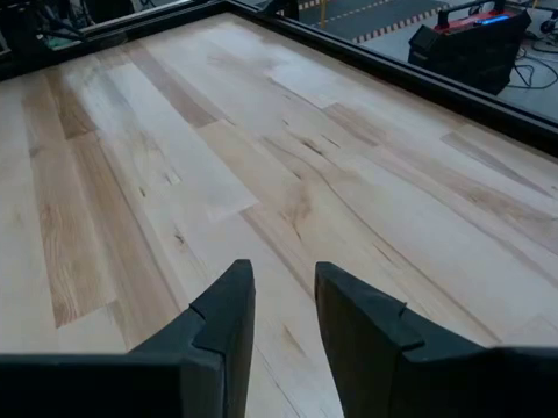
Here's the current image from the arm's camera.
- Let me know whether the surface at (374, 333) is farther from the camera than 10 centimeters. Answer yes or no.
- no
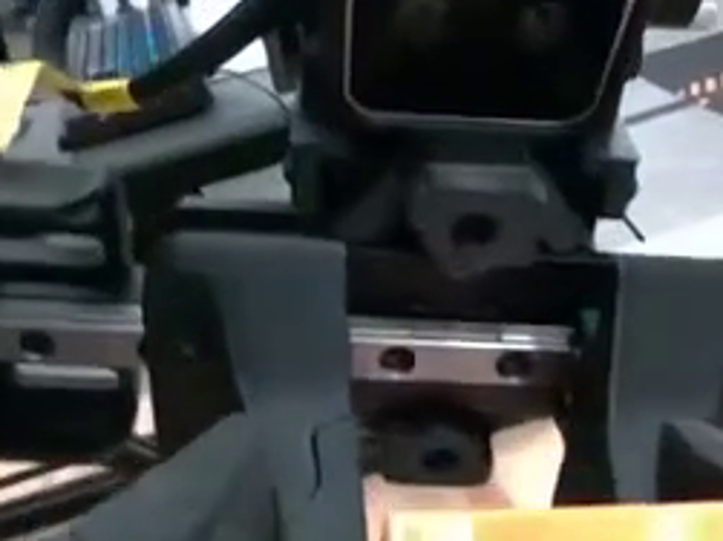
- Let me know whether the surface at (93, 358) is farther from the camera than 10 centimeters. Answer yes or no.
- yes
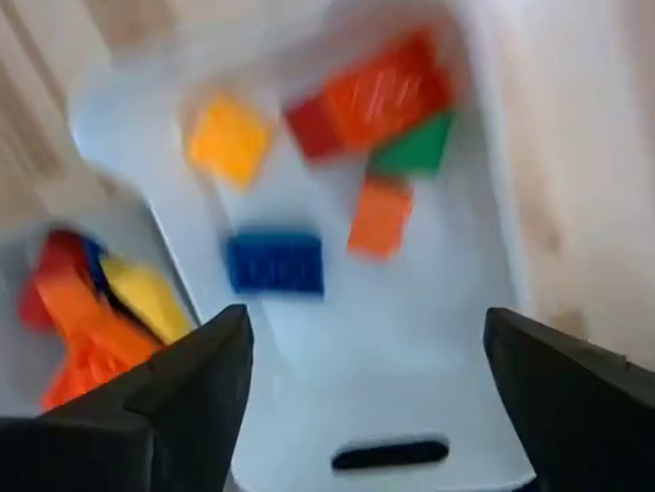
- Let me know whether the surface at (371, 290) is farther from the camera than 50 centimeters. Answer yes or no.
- no
